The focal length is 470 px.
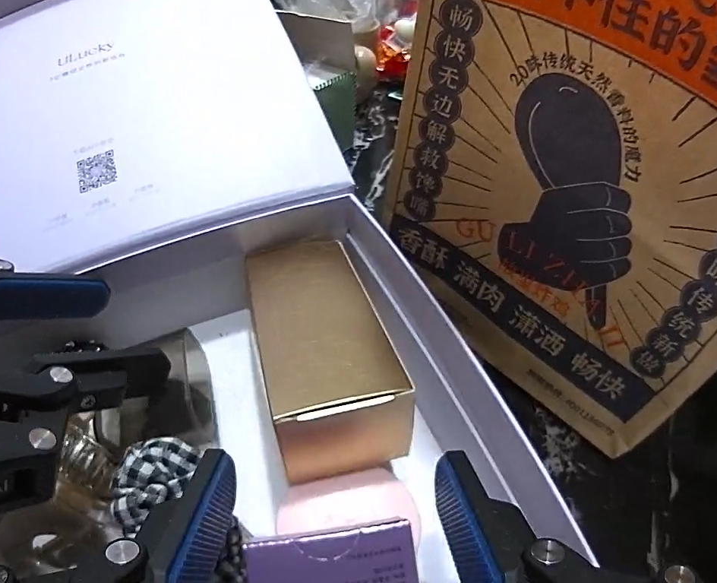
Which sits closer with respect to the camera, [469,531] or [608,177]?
[469,531]

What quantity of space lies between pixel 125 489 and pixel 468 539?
90 millimetres

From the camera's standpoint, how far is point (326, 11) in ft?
1.04

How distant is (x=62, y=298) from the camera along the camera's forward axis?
155 mm

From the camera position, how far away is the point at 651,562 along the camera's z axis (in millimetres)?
150

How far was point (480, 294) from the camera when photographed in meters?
0.20

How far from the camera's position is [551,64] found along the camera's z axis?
0.415ft

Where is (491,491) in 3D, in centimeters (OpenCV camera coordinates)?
(4.7, 6.9, 14.9)

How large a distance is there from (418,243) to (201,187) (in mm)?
99

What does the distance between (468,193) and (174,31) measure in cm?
18.4

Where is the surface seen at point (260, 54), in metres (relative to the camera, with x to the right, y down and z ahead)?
(-0.050, -0.127, 0.222)

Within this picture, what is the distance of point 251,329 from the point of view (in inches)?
8.72

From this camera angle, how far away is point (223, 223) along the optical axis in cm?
19.1

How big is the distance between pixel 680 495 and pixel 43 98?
1.245 ft

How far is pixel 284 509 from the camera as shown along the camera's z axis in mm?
145

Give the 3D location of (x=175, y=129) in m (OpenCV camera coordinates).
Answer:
(-0.084, -0.077, 0.198)

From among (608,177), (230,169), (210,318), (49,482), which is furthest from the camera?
(210,318)

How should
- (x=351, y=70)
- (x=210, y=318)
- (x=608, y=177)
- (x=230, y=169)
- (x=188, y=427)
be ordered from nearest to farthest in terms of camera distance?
(x=608, y=177), (x=188, y=427), (x=230, y=169), (x=210, y=318), (x=351, y=70)

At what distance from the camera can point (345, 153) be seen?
33.3 centimetres

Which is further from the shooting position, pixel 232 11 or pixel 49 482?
pixel 232 11

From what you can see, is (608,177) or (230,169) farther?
(230,169)

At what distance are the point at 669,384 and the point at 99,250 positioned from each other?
0.764 ft

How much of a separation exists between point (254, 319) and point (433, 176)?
0.298 ft
